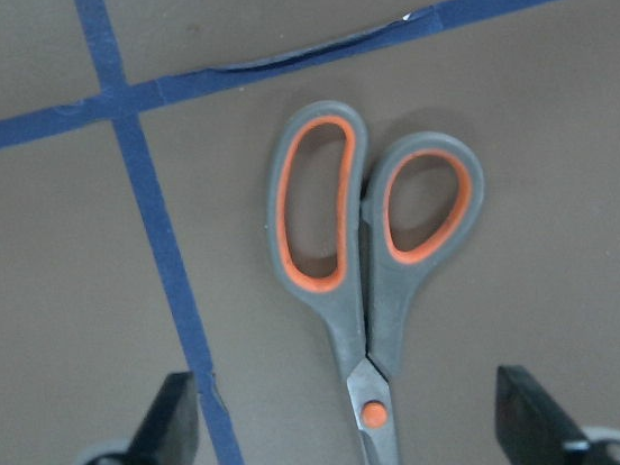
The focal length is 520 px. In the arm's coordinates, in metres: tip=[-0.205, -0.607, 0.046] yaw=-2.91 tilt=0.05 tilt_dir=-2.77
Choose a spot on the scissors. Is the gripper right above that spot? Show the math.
Scissors: at (365, 333)
Spot straight below the gripper: (332, 341)
Gap right in the picture ≈ 0.013 m
Gap up in the picture ≈ 0.002 m
Picture right, in the arm's axes = (cos(yaw), sin(yaw)) = (cos(-2.91), sin(-2.91)) = (-0.973, -0.230)
Picture up, in the arm's axes = (-sin(yaw), cos(yaw)) = (0.230, -0.973)
Move = gap right × picture right + gap up × picture up = 0.013 × (-0.973, -0.230) + 0.002 × (0.230, -0.973) = (-0.012, -0.005) m
New position = tip + move = (-0.205, -0.607) + (-0.012, -0.005) = (-0.217, -0.612) m
Distance to move = √((-0.012)² + (-0.005)²) = 0.013 m
Lined up (within 0.02 m)? 0.013 < 0.02, so yes
